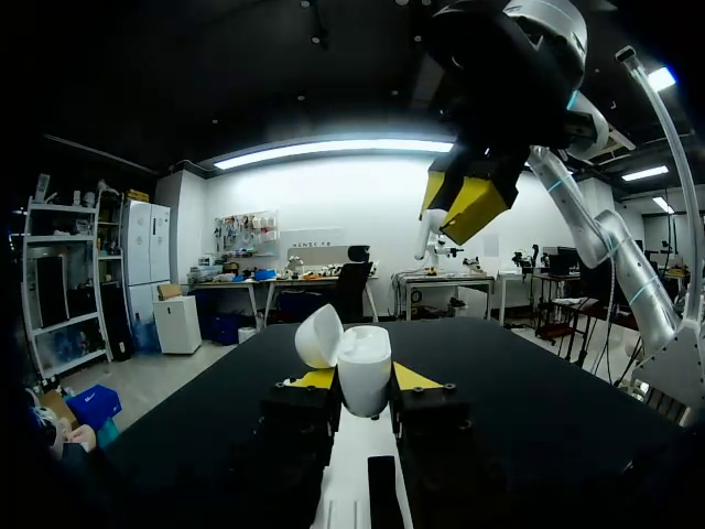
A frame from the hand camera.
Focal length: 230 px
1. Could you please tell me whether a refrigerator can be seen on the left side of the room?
Yes, a white one.
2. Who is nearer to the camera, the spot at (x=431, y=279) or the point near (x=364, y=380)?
point near (x=364, y=380)
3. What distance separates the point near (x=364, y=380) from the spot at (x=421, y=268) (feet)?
10.0
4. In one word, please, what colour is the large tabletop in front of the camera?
Black
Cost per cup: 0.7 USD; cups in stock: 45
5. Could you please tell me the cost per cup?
0.7 USD
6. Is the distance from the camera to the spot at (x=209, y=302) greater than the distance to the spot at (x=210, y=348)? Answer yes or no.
yes
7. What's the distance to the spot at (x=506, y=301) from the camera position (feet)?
10.5
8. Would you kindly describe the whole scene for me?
A gripper with black and yellow parts holds a white, rounded object over a black tabletop, with another white object just beside it. A white robotic arm is on the right, and another black and yellow gripper hangs above. Behind them is a room with shelves, workbenches, a pegboard of tools and a dark ceiling with bright strip lights.
